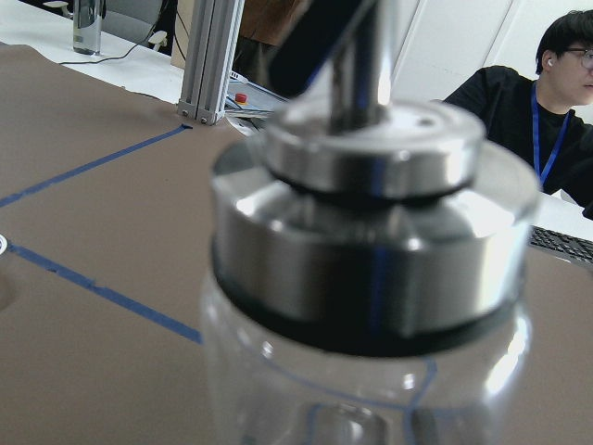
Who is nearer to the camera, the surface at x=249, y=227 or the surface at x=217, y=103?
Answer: surface at x=249, y=227
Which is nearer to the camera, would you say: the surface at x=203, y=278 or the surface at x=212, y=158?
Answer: surface at x=203, y=278
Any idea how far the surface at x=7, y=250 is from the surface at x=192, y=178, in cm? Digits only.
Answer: 22.0
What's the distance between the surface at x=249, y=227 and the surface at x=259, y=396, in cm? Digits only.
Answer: 10.7
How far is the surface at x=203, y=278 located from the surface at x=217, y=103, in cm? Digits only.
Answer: 35.9
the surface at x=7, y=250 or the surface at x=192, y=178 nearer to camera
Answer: surface at x=7, y=250
